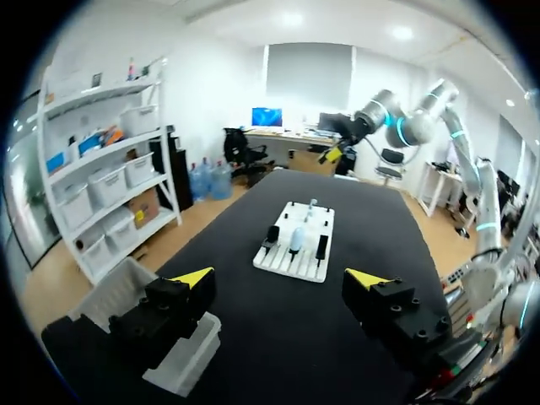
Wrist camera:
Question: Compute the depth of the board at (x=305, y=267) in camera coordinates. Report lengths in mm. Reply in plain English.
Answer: The board at (x=305, y=267) lies at roughly 363 mm from the camera.

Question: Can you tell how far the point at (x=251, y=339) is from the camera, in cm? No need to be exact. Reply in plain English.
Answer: Seen from the camera, the point at (x=251, y=339) lies at a depth of 22 cm.

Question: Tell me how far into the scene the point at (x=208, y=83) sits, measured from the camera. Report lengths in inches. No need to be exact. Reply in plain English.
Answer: Seen from the camera, the point at (x=208, y=83) lies at a depth of 76 in.

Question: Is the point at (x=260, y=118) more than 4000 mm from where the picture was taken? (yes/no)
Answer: no

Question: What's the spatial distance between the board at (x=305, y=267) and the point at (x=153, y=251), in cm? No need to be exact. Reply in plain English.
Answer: From the board at (x=305, y=267) to the point at (x=153, y=251) it is 157 cm.

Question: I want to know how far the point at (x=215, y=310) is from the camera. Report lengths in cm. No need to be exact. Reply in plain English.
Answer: Relative to the camera, the point at (x=215, y=310) sits at a depth of 27 cm.

